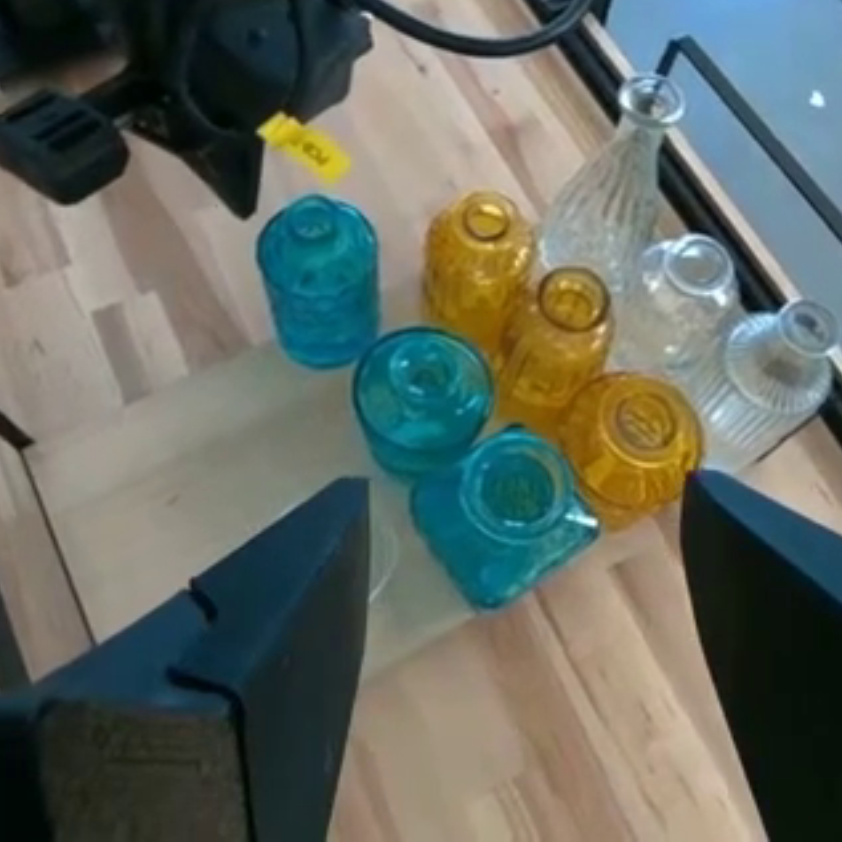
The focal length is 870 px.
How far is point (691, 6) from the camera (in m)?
1.928
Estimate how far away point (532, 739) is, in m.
0.478
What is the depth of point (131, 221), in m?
0.597
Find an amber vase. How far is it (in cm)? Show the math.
Pixel: (556, 336)
Opposite edges: (503, 331), (603, 365)
Apparent size = √((603 - 503)² + (365 - 331)²) = 106 px
Physical size ≈ 5.5 cm
Distance = focal length · physical size / apparent size = 870 · 5.5 / 106 = 45.1 cm
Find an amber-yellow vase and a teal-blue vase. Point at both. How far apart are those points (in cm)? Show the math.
Amber-yellow vase: at (628, 434), depth ≈ 40.5 cm
Teal-blue vase: at (503, 521), depth ≈ 35.3 cm
Gap in the image plane ≈ 6.9 cm
Depth gap = 40.5 - 35.3 = 5.2 cm
Distance = √(gap in the image plane² + depth gap²) = √(6.9² + 5.2²) = 8.6 cm
